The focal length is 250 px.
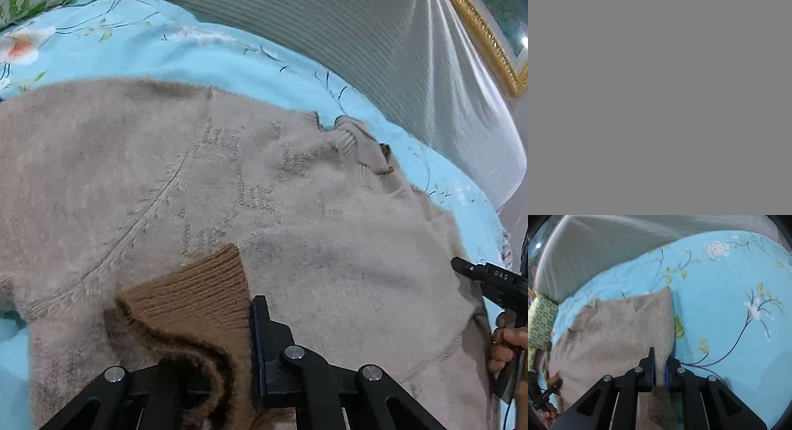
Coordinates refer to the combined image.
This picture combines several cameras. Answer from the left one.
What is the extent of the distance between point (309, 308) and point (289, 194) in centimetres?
8.1

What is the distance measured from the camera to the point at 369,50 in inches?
13.66

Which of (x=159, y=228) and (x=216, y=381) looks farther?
(x=159, y=228)

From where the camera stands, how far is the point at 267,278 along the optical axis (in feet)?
0.45

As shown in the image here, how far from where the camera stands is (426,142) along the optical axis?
0.50m

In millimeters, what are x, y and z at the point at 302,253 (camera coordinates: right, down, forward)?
(24, 23, 155)

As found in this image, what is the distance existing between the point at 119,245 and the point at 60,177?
5.9 cm

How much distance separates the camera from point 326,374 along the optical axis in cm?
6.4

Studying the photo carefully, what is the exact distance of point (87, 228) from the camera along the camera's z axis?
10.5 cm

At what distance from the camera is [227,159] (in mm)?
174

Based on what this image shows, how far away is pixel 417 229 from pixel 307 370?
0.24 meters

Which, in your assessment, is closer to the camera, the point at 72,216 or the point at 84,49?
the point at 72,216

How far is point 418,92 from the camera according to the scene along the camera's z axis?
408 mm

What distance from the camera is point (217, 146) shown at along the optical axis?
0.18m

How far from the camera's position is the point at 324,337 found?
0.13 meters

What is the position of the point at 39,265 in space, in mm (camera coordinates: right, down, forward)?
(-106, 22, 84)

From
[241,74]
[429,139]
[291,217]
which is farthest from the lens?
[429,139]

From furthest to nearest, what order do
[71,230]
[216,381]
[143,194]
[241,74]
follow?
[241,74]
[143,194]
[71,230]
[216,381]

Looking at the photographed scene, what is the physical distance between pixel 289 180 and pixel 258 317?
0.390 feet

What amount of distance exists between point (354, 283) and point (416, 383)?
4.33 inches

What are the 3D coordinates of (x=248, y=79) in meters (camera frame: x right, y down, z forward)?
(-0.014, -0.143, 0.241)

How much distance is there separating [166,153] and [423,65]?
50.9 centimetres
